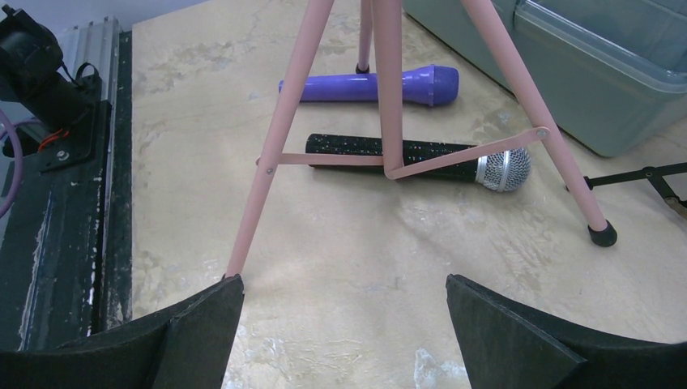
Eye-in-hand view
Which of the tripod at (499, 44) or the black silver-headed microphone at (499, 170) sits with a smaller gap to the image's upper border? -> The tripod.
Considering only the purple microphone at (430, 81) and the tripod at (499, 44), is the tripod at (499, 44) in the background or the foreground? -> The foreground.
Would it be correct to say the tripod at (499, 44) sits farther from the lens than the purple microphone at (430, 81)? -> No.
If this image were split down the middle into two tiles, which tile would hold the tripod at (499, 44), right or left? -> Right.
